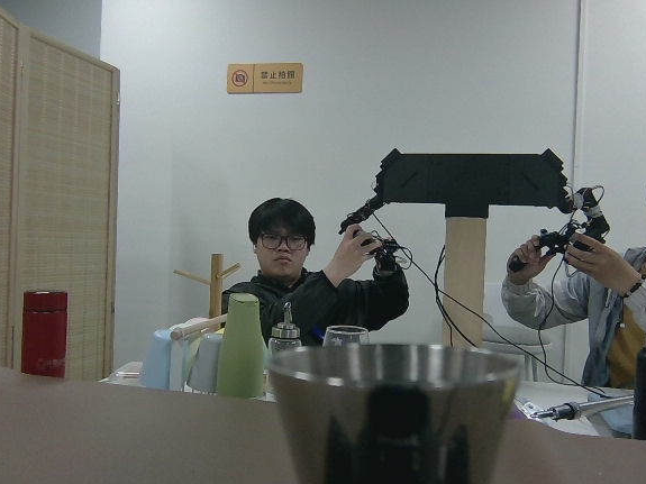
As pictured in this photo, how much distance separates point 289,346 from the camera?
36.13 inches

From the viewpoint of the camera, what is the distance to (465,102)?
2.481 metres

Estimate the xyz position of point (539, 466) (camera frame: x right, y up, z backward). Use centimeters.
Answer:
(21.9, -22.7, -51.6)

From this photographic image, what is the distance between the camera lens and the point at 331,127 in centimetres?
260.2

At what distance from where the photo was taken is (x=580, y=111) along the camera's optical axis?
93.25 inches

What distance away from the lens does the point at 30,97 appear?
1616mm

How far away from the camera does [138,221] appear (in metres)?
2.793

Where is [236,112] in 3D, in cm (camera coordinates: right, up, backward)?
(-44.1, 66.0, -269.8)

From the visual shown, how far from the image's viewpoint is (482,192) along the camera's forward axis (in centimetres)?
121.3

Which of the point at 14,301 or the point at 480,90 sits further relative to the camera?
the point at 480,90

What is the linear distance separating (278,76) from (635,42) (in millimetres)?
1663

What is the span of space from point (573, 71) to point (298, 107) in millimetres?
1300

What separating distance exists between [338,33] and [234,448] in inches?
94.98

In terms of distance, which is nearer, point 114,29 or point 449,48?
point 449,48

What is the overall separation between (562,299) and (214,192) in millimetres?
1778

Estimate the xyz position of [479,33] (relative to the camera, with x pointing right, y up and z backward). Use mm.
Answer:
(736, 985, -2468)

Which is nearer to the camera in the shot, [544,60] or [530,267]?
[530,267]

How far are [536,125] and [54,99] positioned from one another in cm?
198.6

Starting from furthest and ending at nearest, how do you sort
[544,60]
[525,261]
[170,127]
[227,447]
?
[170,127] > [544,60] > [525,261] > [227,447]

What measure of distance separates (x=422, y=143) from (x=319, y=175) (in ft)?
1.731

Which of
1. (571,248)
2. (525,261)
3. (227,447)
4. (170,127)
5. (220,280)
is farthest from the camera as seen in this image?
(170,127)

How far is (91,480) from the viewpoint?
18.11 inches

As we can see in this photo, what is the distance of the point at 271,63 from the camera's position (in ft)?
8.745
